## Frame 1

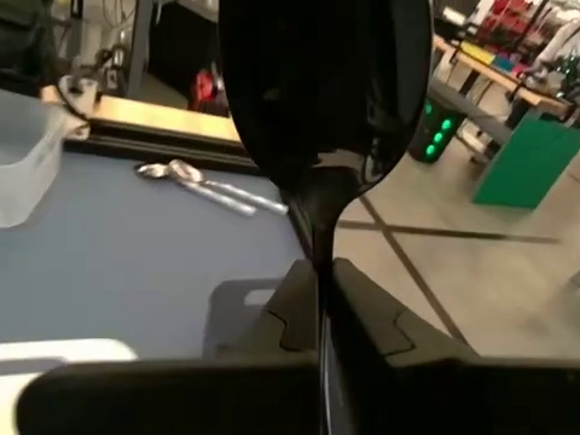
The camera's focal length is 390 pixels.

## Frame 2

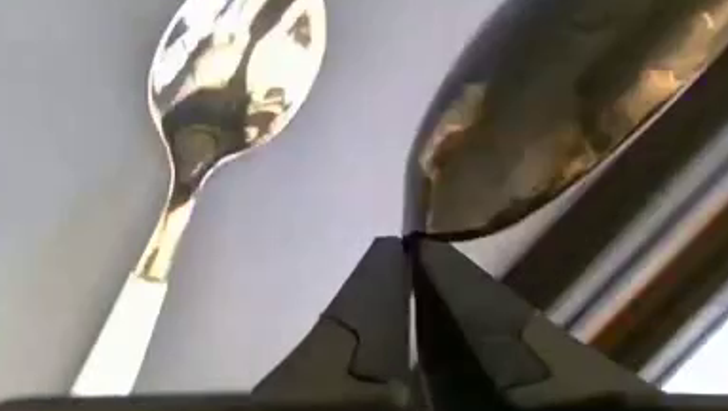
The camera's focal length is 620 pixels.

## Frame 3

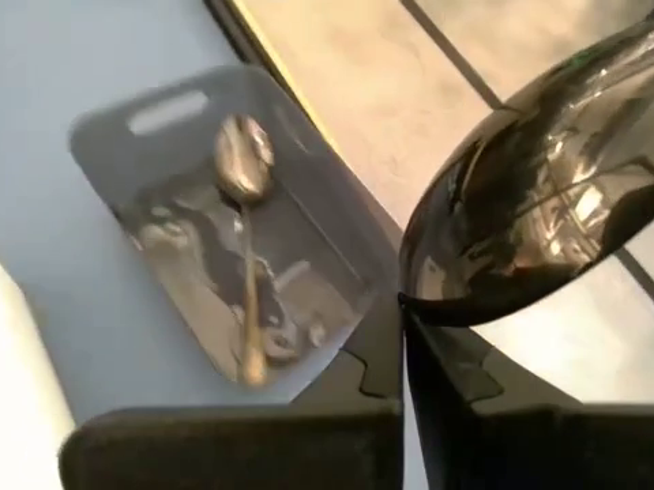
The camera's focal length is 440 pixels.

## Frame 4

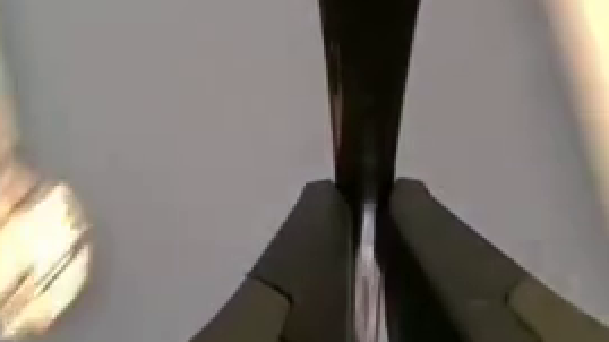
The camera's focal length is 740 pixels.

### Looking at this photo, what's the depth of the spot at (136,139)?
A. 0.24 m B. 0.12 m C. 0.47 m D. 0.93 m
A.

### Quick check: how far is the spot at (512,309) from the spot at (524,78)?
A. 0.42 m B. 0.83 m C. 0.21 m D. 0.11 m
C.

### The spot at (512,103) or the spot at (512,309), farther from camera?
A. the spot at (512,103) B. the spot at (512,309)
A.

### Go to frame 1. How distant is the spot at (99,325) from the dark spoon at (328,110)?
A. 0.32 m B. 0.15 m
A.

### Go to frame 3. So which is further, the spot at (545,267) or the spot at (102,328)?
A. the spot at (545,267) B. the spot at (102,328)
B.

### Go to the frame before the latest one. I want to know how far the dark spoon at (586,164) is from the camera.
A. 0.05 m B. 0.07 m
B.

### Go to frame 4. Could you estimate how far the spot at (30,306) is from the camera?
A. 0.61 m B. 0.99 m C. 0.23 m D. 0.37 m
C.

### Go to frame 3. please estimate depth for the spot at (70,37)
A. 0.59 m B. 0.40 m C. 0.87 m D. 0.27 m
B.

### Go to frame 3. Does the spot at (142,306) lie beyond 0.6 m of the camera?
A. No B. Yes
A.

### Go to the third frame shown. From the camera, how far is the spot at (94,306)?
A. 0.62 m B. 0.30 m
B.

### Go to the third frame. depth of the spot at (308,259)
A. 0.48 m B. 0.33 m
B.

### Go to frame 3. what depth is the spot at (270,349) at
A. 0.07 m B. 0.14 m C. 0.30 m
C.

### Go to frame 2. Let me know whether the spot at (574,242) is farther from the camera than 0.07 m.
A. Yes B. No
A.

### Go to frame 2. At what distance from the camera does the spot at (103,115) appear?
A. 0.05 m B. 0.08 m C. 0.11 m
C.

